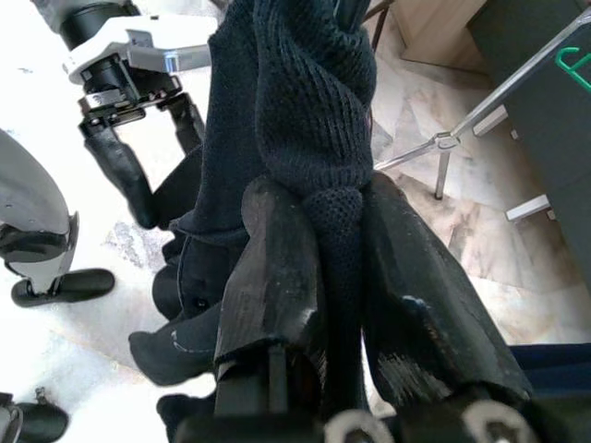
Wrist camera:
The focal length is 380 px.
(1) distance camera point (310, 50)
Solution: The camera is 7.0 cm from point (310, 50).
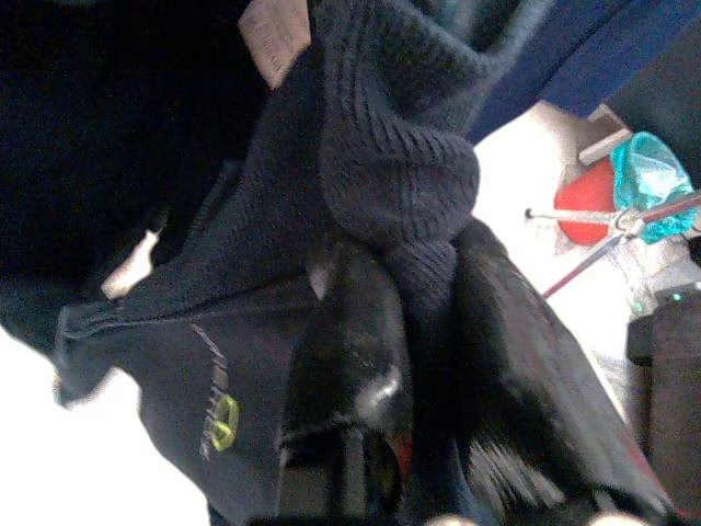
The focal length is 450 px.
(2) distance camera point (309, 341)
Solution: The camera is 6.0 cm from point (309, 341).
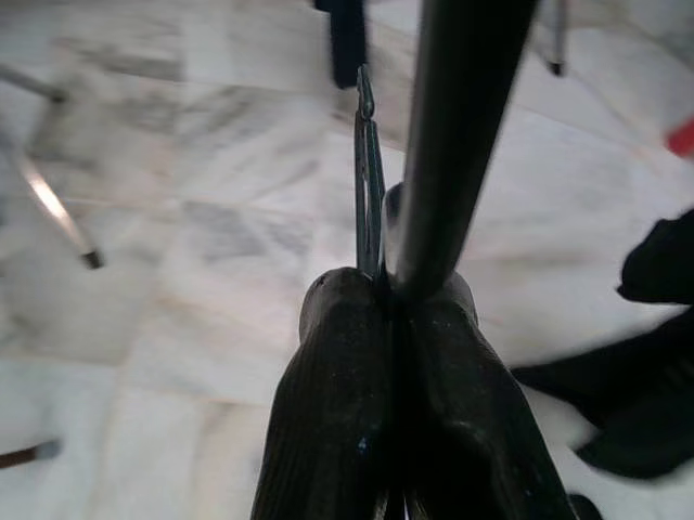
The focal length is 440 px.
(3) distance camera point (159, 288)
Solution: The camera is 80.0 cm from point (159, 288).
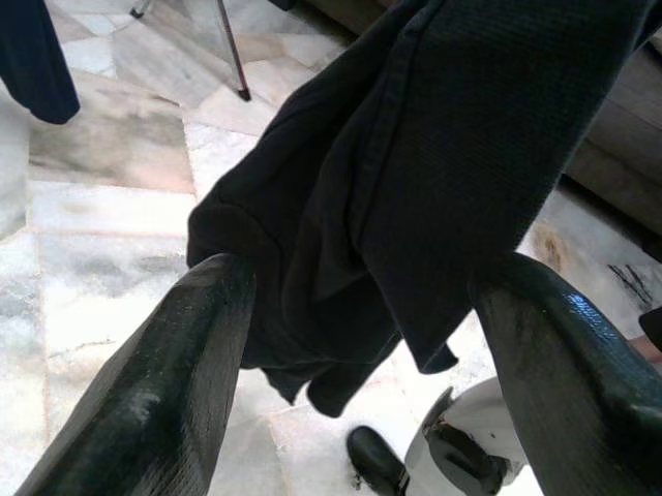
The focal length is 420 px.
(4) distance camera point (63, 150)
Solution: The camera is 87.6 cm from point (63, 150).
